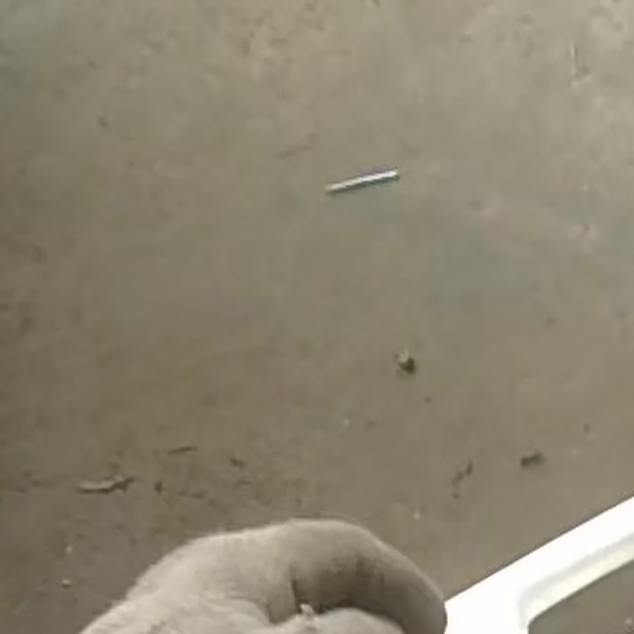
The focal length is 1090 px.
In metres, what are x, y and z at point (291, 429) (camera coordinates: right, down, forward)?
(-0.015, 0.065, 0.628)

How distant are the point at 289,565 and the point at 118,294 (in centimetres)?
39.9

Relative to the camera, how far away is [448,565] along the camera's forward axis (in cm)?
59.7

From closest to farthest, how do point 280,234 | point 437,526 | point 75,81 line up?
point 437,526 → point 280,234 → point 75,81

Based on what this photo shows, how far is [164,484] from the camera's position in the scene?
0.618 meters

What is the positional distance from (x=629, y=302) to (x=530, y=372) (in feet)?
0.259

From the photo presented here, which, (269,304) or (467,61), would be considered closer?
(269,304)

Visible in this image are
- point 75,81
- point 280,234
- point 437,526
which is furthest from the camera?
point 75,81

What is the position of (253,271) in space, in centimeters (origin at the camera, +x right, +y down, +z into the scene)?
(-3.9, -2.8, 67.1)

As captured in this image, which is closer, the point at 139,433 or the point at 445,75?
the point at 139,433

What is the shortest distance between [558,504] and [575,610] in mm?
75

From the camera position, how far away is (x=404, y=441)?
0.625 metres

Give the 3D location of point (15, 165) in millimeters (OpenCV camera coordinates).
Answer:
(-203, -102, 728)

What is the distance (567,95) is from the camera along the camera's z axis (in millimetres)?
724

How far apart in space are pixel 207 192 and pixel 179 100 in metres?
0.081

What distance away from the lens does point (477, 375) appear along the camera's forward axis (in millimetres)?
639

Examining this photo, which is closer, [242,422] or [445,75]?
[242,422]

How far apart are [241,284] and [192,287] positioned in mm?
30

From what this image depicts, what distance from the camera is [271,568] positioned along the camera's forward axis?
0.978ft

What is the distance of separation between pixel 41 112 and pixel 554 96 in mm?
350

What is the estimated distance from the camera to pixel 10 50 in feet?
2.543

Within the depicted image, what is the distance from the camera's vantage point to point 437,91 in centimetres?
72.9

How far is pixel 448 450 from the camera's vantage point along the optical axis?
0.622m
